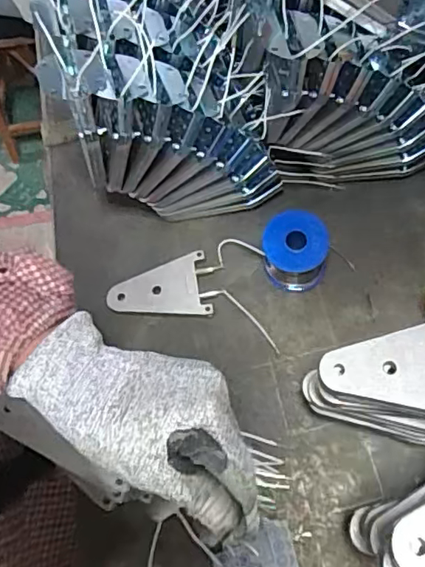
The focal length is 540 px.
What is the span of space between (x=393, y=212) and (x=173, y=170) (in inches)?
9.62

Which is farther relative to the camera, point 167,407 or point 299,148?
point 299,148

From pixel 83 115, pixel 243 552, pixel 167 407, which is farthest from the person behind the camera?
pixel 243 552

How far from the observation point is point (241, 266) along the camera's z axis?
57.0cm

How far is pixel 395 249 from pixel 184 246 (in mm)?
222

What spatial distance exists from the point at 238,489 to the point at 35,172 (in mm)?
1426

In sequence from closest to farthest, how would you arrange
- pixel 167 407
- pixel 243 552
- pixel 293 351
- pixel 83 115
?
pixel 167 407 < pixel 83 115 < pixel 243 552 < pixel 293 351

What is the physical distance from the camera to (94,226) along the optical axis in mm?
616

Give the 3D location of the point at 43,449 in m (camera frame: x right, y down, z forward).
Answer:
(-0.111, 0.108, 0.394)

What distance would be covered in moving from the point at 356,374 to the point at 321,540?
0.173 m

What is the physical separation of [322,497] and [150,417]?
263 millimetres

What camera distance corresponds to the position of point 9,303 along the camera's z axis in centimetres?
31.9

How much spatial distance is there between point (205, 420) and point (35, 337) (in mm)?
105

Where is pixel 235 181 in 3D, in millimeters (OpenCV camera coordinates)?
(23, -100, 526)

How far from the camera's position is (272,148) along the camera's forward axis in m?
0.542

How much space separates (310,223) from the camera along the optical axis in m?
0.512

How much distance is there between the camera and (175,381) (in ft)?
1.012

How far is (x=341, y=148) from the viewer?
52.4 centimetres

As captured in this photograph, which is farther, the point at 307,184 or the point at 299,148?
the point at 307,184

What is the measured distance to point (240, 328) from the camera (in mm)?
552

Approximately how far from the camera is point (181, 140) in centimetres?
46.5

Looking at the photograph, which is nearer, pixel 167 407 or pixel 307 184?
pixel 167 407

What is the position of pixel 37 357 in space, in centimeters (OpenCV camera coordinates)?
(-9.3, 3.8, 31.0)
